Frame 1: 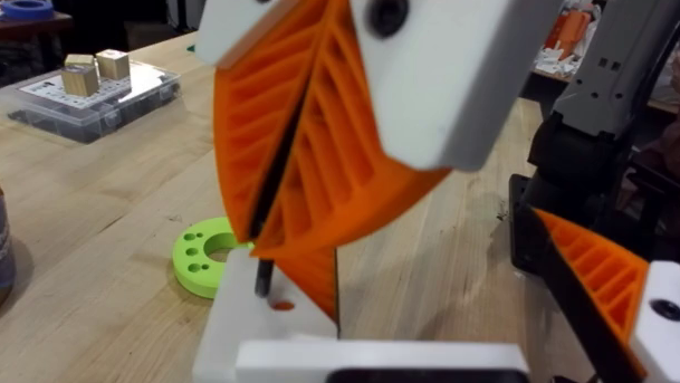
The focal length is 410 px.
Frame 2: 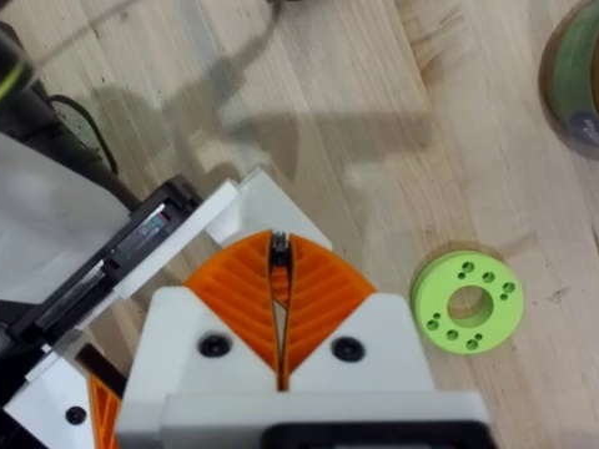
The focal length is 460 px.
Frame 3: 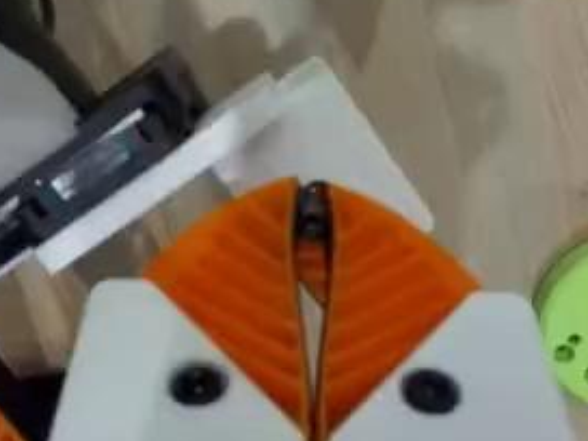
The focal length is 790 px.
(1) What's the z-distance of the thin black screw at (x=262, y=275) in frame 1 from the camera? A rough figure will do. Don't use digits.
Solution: one hundred forty-nine millimetres
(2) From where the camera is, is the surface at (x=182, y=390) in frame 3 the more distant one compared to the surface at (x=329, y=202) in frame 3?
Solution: no
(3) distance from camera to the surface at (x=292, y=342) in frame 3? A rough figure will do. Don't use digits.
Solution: one hundred fifty-two millimetres
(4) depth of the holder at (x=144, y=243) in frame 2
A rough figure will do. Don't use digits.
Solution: one hundred ninety-six millimetres
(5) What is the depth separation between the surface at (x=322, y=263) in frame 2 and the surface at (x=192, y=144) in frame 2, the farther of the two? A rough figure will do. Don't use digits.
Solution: one hundred ninety-eight millimetres
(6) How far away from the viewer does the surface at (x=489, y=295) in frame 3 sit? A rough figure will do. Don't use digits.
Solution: one hundred sixty millimetres
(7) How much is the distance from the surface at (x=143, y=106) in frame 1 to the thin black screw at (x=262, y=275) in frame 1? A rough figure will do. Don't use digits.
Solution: four hundred ninety-seven millimetres
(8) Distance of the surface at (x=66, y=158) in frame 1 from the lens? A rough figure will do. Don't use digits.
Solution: four hundred fifty-three millimetres
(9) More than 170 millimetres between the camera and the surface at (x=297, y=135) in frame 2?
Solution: yes
